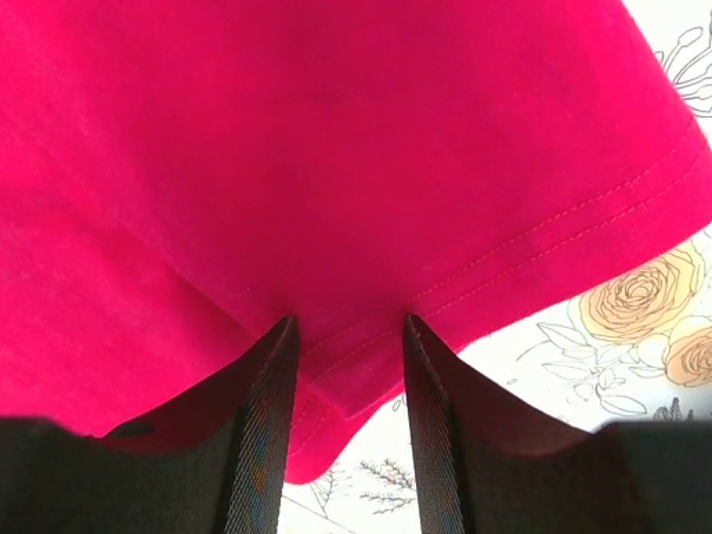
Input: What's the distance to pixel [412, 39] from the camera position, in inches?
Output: The depth is 4.4 inches.
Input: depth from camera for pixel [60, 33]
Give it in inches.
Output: Close to 4.2 inches.
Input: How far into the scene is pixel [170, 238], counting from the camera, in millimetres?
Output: It's 134 millimetres away.
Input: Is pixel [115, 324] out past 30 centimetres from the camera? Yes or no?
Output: No.
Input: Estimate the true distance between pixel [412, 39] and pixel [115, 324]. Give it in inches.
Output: Just about 4.1 inches.
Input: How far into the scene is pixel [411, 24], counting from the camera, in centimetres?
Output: Roughly 11.0 centimetres from the viewpoint.
